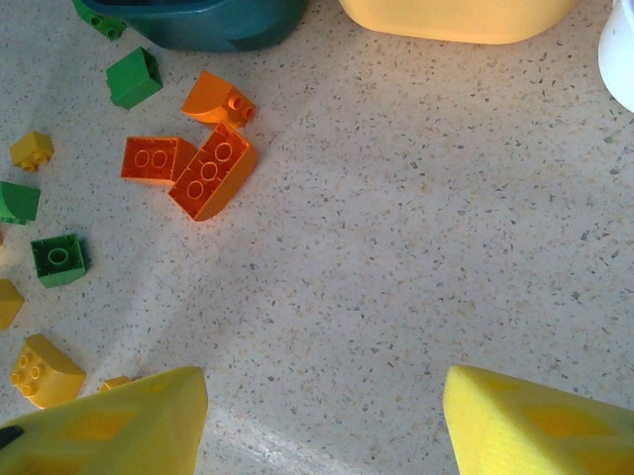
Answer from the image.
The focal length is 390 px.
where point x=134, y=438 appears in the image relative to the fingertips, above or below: Below.
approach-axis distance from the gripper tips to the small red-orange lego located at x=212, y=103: 0.198 m.
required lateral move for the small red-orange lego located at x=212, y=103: Left.
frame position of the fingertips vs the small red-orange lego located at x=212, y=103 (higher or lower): Lower.
